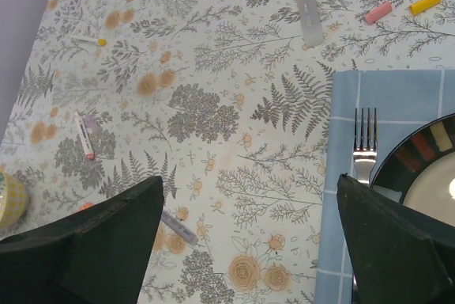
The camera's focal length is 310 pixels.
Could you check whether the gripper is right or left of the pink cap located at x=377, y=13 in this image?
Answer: left
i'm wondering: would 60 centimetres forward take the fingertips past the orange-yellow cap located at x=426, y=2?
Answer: Yes.
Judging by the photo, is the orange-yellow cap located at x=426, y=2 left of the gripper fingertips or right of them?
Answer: right
